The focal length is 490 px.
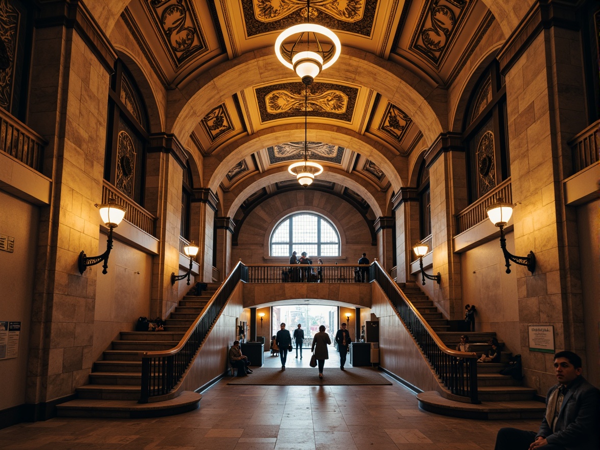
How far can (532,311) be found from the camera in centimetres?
805

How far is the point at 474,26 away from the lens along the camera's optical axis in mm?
11307

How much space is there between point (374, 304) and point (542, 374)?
9796 mm

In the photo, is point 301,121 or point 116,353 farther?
point 301,121

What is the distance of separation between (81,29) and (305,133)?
10.4m

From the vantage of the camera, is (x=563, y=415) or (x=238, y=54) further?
(x=238, y=54)

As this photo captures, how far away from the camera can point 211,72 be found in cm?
1366

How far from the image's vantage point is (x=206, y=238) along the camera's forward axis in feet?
62.8

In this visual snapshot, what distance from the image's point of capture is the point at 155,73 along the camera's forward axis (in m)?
12.8

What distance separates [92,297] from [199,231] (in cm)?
1021

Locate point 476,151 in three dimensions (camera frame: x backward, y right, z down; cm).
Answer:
(-1292, 466, -195)

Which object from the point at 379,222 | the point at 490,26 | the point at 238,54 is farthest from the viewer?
the point at 379,222

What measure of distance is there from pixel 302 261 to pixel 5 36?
47.1ft

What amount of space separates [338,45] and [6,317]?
750 centimetres

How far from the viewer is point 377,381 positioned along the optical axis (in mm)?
12243

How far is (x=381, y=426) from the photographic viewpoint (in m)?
6.88

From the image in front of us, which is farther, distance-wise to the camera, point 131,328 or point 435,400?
point 131,328

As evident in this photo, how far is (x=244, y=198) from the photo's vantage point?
2415 centimetres

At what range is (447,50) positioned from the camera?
12486mm

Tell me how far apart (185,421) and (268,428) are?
134cm

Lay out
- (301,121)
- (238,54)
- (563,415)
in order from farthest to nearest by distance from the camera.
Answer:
(301,121), (238,54), (563,415)

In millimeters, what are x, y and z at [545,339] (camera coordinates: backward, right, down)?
(-7651, 3819, 1790)

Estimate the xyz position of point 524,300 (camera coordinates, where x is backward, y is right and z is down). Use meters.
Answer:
(-8.32, 3.80, 1.28)
